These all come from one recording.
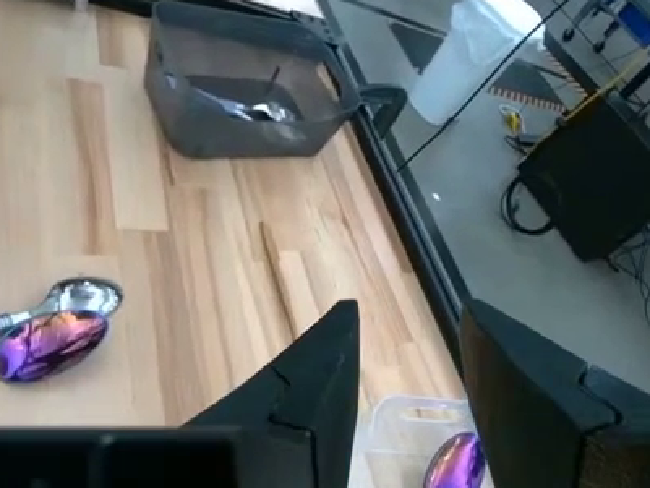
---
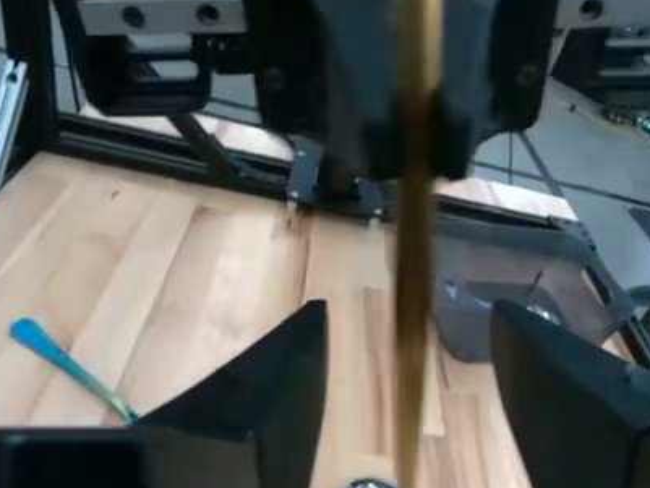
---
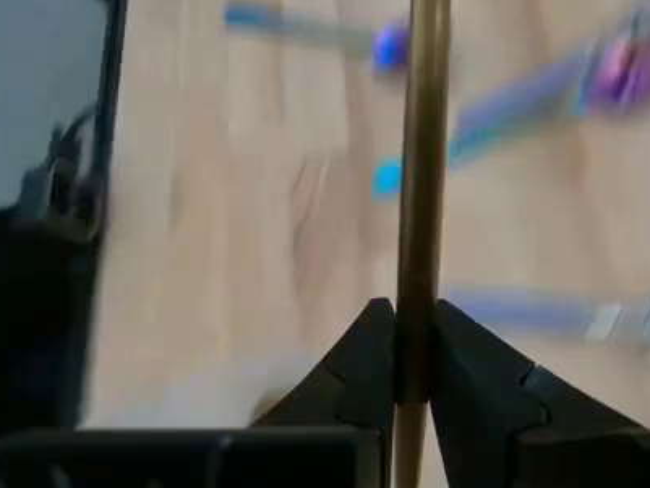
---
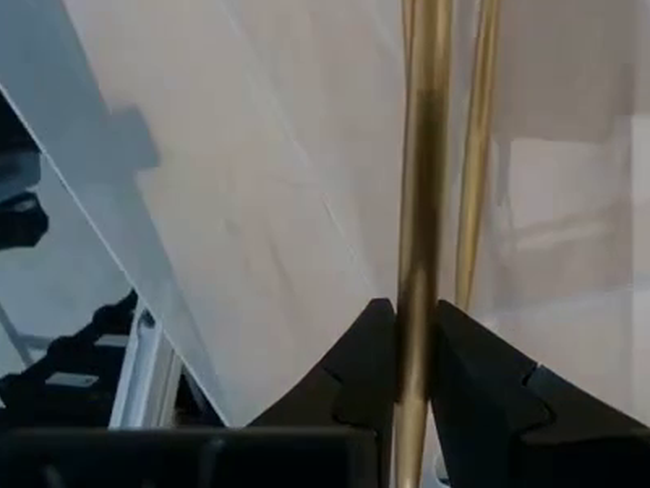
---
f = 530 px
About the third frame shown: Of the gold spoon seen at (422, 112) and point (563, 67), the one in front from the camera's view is the gold spoon seen at (422, 112).
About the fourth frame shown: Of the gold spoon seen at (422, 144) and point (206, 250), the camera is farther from point (206, 250).
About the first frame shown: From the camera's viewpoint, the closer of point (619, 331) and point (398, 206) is point (398, 206).
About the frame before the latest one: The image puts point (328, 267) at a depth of 1 foot.
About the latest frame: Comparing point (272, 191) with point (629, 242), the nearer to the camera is point (629, 242).
